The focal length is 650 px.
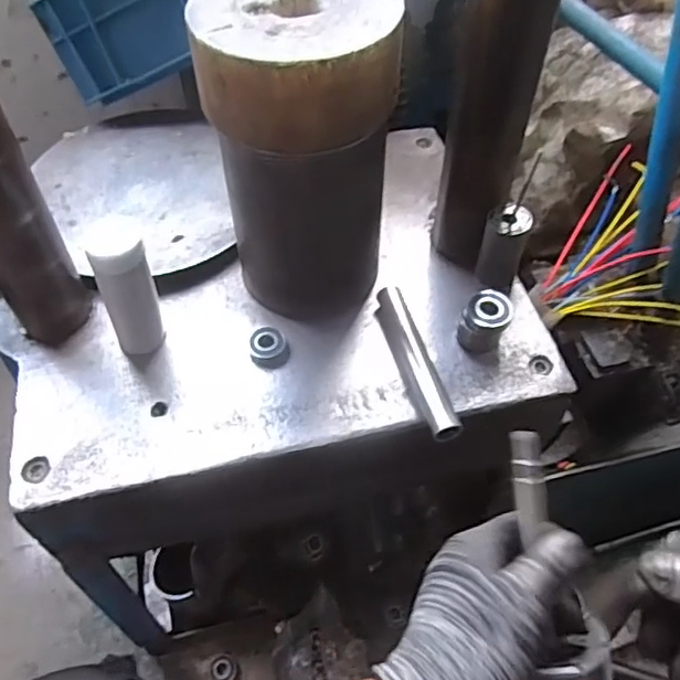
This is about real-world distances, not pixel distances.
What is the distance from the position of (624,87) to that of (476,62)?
33.2 cm

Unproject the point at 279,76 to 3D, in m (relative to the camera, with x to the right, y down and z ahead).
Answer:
(-0.037, -0.164, 0.398)

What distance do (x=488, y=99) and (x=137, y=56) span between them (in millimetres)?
409

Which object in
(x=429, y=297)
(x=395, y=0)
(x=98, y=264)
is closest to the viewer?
(x=395, y=0)

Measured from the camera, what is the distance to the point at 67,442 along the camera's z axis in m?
0.52

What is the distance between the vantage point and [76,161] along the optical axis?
2.275ft

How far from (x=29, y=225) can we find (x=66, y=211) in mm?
159

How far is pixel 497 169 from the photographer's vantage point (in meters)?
0.56

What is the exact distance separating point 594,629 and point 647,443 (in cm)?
37.1

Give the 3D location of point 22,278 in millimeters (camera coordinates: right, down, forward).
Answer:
(-259, -50, 525)

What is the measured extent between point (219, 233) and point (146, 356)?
143mm

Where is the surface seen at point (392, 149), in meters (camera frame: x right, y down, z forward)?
(0.061, -0.220, 0.745)

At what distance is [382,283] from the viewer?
62.2 centimetres

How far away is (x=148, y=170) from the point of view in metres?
0.69

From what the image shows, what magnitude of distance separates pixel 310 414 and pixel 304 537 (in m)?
0.34

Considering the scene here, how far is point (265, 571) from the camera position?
2.645 feet

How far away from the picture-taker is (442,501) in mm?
801

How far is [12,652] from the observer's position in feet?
2.73

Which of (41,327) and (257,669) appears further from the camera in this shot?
(257,669)

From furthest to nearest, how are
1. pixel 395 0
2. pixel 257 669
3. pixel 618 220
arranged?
pixel 257 669
pixel 618 220
pixel 395 0

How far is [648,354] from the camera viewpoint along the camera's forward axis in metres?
0.67

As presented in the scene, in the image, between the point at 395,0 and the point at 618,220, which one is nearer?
the point at 395,0
